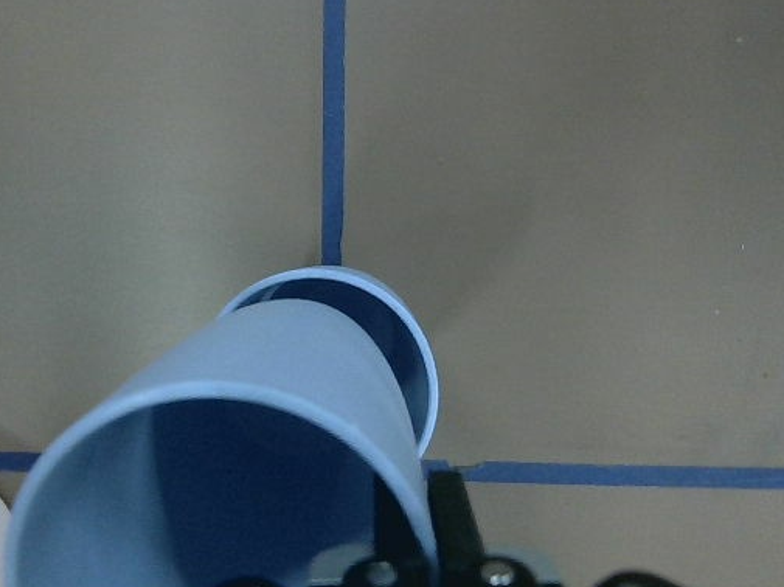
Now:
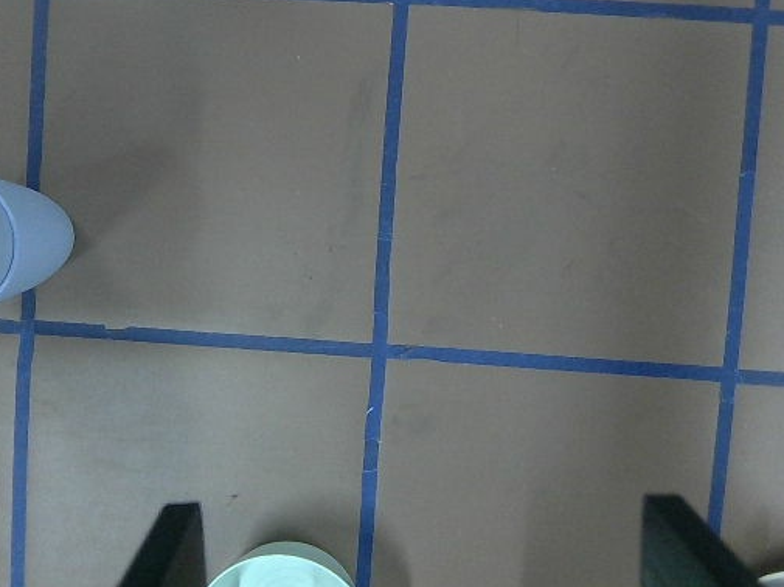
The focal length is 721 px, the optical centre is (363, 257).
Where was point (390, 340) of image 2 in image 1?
out of view
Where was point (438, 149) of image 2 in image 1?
out of view
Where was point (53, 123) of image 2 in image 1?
[360, 166]
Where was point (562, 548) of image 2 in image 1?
out of view
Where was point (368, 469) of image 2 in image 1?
out of view
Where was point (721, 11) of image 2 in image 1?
out of view
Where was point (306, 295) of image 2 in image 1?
[758, 402]
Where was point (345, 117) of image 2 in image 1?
out of view
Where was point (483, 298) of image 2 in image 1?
out of view
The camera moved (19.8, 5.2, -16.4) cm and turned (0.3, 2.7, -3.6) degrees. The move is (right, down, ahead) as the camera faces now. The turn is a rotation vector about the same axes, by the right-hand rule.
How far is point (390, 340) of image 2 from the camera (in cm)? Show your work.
Match in image 1: out of view, so can't triangulate
Depth by eye ≈ 49.7 cm
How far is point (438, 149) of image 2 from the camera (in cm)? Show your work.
Match in image 1: out of view, so can't triangulate
Depth by eye ≈ 48.6 cm
